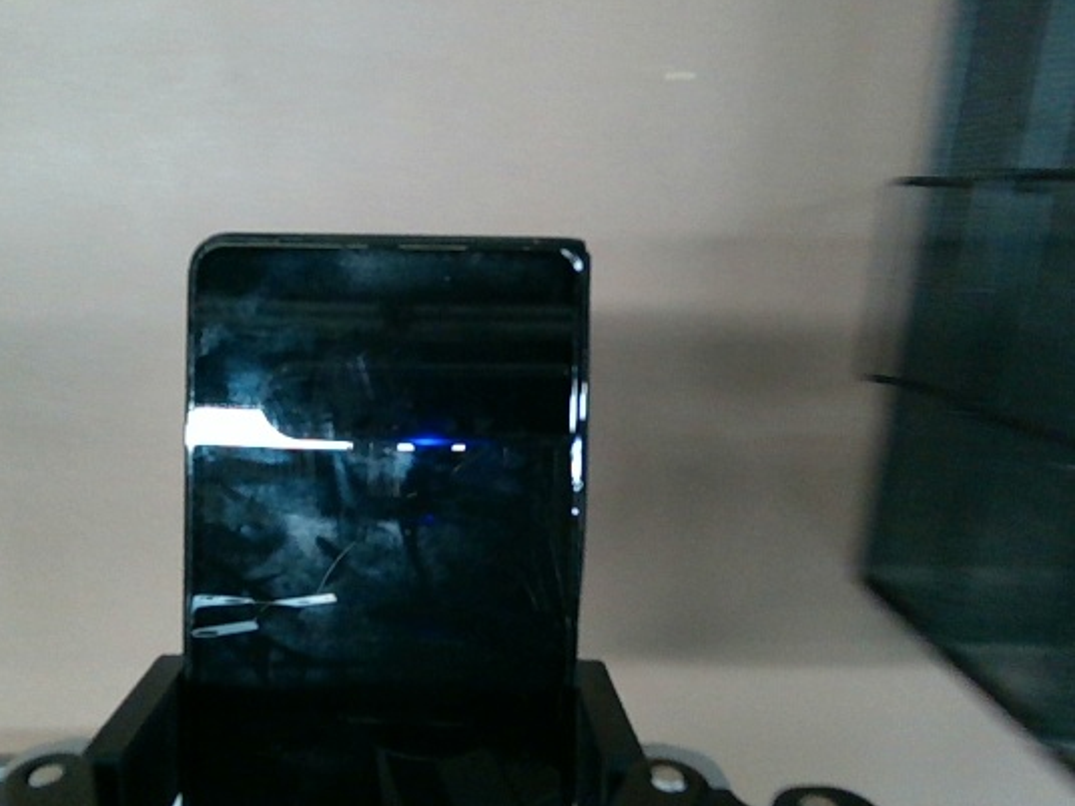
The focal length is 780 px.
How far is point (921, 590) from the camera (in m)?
0.34
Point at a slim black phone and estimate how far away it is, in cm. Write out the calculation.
Location: (390, 385)
Edges: (187, 556), (580, 563)
Size in the image = √((580 - 187)² + (563 - 556)²) = 393 px
Physical size ≈ 7.4 cm
Depth = focal length × physical size / size in the image = 780 × 7.4 / 393 = 14.7 cm
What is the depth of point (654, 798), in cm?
10.6
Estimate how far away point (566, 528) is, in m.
0.14
